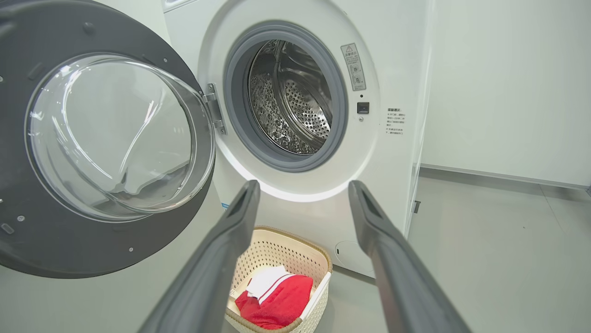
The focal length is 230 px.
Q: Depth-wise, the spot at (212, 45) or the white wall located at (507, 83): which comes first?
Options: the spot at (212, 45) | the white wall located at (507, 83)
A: the spot at (212, 45)
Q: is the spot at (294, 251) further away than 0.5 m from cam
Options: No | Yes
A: Yes
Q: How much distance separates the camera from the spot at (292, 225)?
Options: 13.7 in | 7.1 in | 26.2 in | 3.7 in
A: 26.2 in
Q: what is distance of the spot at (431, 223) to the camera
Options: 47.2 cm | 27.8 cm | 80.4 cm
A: 80.4 cm
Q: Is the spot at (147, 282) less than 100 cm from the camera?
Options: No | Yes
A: Yes
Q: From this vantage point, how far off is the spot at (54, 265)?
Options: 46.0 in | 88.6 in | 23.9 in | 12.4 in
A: 12.4 in
